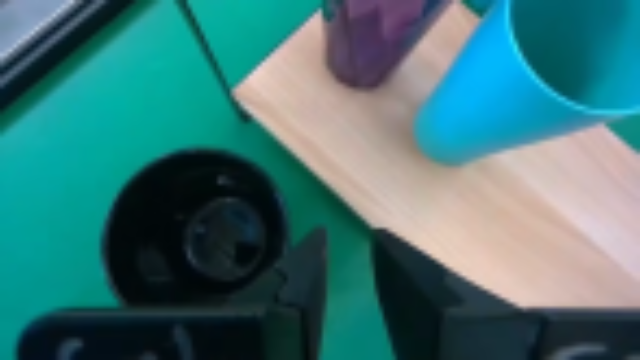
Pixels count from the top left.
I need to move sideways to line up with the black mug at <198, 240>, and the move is 0.113 meters left.
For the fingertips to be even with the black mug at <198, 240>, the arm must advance 0.138 meters.
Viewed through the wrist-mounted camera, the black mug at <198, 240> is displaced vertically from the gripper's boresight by 0.080 meters down.
